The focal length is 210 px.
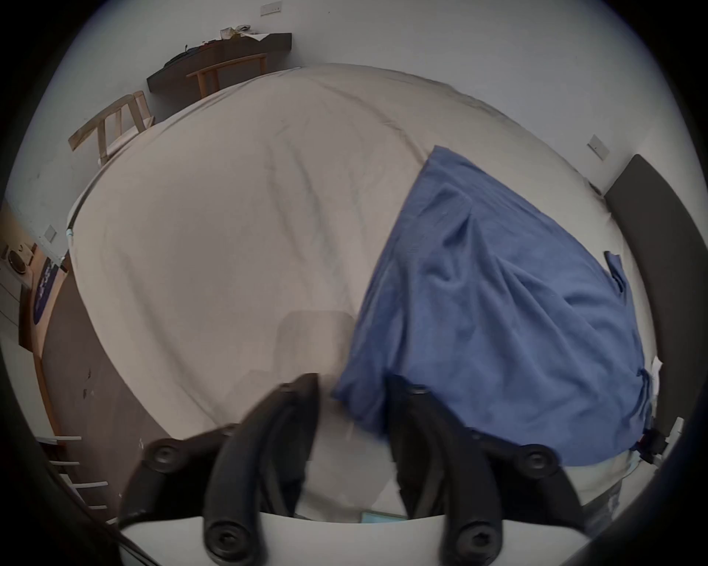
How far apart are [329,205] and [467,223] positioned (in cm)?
14.7

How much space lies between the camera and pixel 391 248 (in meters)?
0.159

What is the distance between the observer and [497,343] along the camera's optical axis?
14.4 centimetres

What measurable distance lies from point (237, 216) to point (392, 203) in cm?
13.3

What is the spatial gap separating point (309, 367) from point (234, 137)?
0.310m

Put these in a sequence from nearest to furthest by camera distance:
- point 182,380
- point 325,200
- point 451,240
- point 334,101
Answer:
point 182,380, point 325,200, point 451,240, point 334,101

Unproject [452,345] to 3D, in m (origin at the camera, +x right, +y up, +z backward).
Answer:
(0.074, -0.047, -0.143)

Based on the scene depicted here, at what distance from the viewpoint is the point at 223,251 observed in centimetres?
13.6

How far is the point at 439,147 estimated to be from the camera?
0.805 ft

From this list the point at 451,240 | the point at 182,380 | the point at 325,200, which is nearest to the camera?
the point at 182,380

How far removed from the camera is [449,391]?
12.7 centimetres

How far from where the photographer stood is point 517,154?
347mm

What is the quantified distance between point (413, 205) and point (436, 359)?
0.136 meters

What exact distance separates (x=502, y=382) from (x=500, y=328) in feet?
0.151

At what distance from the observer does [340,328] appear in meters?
0.127

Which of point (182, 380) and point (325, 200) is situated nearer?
point (182, 380)

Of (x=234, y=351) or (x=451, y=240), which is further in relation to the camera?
(x=451, y=240)

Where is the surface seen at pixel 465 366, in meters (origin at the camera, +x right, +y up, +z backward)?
(0.083, -0.062, -0.136)

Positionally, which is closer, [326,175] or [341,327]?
[341,327]

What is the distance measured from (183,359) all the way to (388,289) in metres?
0.156

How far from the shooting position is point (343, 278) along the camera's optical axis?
136mm

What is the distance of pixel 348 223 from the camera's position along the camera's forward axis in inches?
6.21

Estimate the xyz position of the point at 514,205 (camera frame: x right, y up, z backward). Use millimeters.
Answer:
(226, 111, -227)
